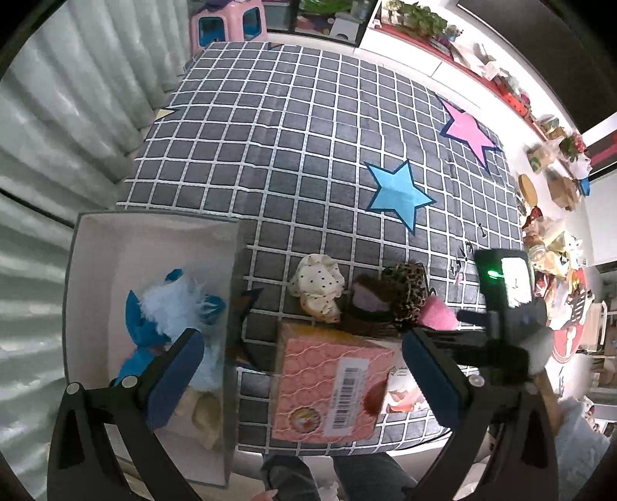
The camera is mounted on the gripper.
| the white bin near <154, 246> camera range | 26.9 centimeters |
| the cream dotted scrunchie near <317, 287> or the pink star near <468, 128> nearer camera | the cream dotted scrunchie |
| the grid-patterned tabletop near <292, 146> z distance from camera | 32.4 centimeters |
